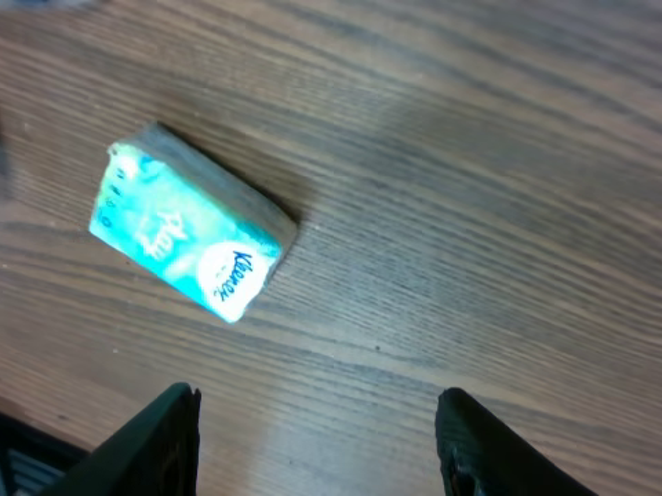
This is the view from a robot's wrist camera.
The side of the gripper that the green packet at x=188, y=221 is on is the left.
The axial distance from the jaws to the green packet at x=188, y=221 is 3.3 inches.
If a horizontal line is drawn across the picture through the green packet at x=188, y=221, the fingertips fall below it.
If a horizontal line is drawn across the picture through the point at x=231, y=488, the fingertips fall above it.
